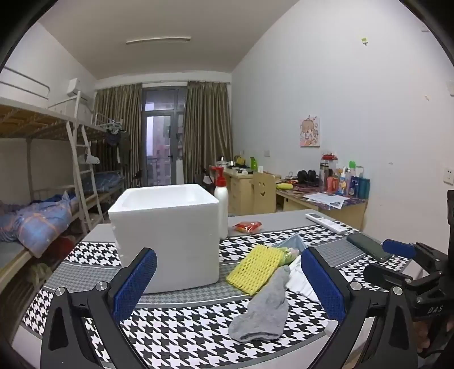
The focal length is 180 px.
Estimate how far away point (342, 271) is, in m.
0.308
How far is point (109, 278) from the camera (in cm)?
27.4
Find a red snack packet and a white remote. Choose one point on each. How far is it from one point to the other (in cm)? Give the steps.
Red snack packet: pixel (245, 227), depth ~ 52.7 cm
White remote: pixel (319, 219), depth ~ 58.1 cm
Difference in the image plane ~ 28.5 cm
Depth difference = 58.1 - 52.7 = 5.4 cm
Distance = sqrt(difference in the image plane**2 + depth difference**2) = sqrt(28.5**2 + 5.4**2) = 29.0 cm
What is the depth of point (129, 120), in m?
3.161
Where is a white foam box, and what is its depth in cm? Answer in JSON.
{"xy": [174, 220], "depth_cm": 24.6}
